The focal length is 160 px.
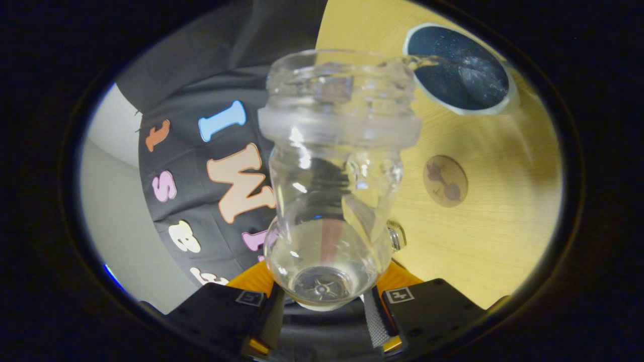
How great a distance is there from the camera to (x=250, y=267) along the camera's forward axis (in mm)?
769

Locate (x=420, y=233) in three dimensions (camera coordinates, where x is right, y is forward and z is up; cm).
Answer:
(24.5, 36.1, -13.6)

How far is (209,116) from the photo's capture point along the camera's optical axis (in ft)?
2.202

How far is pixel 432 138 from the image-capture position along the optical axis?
226 mm

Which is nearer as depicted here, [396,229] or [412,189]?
[412,189]

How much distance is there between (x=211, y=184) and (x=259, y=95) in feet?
1.932

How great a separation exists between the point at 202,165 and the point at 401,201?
927mm

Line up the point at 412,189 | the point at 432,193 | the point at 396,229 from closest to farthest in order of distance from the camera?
1. the point at 432,193
2. the point at 412,189
3. the point at 396,229

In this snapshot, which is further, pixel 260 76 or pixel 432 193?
pixel 260 76

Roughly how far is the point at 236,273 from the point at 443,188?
43.09 inches

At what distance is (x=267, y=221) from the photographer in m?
0.751

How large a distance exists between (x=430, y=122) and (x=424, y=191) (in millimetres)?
165

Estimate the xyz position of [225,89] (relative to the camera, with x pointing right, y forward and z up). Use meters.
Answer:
(-0.586, 0.654, 0.654)

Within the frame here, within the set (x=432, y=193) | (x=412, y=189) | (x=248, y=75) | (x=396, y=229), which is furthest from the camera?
(x=248, y=75)

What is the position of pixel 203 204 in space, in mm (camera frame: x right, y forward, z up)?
(-661, 705, -104)

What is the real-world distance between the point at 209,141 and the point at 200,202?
0.386 metres

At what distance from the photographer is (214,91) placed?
0.643 metres

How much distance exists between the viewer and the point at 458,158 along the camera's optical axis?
0.190 metres

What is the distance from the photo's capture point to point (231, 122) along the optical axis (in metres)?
0.695

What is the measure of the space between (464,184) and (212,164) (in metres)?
0.968

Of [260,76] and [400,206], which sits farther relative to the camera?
[260,76]

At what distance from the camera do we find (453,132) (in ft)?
0.580

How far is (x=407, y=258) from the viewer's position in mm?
447
